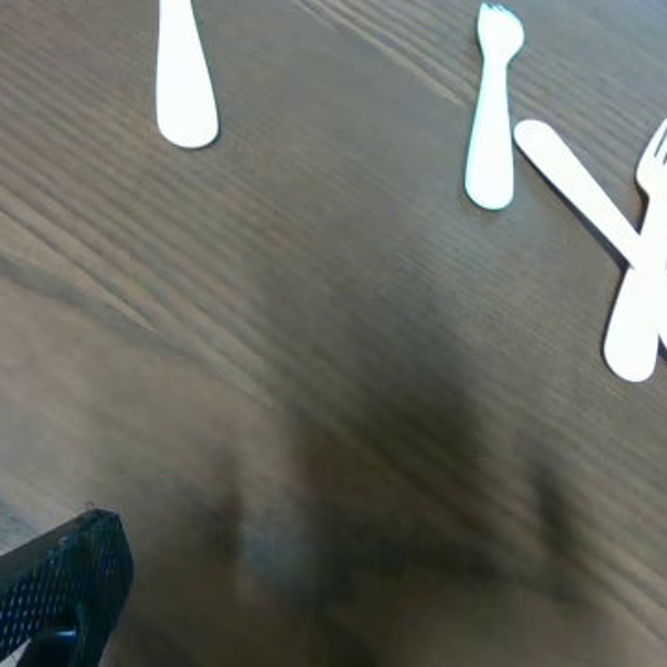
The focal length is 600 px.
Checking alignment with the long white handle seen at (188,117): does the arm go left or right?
Left
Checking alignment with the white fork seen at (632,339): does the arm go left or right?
Right
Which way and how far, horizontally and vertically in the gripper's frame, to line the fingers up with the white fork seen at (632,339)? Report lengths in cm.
9.5 cm right, 3.7 cm down
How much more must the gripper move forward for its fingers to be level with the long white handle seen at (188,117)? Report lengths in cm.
18.0 cm
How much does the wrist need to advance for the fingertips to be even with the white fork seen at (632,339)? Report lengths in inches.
5.8 in
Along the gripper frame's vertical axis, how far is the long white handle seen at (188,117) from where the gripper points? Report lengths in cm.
4.5 cm up
